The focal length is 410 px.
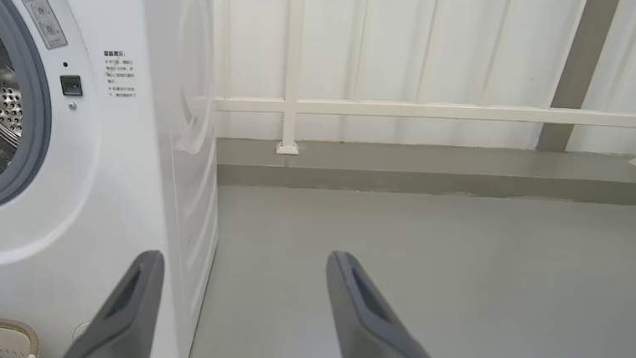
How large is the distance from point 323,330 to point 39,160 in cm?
52.6

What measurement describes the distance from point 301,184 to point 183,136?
715 mm

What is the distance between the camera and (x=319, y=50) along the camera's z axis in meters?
1.20

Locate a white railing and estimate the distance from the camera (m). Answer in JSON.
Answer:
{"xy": [449, 113], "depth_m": 1.250}

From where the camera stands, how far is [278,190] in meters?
1.24

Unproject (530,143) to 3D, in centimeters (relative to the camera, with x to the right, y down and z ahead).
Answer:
(64.2, -10.4, 142.7)

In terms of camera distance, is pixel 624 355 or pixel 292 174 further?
pixel 292 174

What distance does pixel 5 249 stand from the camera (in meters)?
0.47

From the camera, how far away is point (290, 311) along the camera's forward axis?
763 mm

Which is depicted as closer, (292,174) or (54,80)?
(54,80)

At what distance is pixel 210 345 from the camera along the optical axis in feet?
2.17

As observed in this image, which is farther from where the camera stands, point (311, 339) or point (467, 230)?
point (467, 230)

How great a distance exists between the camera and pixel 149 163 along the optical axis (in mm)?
418

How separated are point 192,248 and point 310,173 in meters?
0.63

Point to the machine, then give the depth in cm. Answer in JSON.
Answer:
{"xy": [115, 146], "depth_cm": 40.7}

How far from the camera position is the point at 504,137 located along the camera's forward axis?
141.5cm

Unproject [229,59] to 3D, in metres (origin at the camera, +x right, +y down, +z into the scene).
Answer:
(-0.253, -0.345, 1.190)

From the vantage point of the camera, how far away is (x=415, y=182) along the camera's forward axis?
1249mm

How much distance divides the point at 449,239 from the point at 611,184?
526 mm
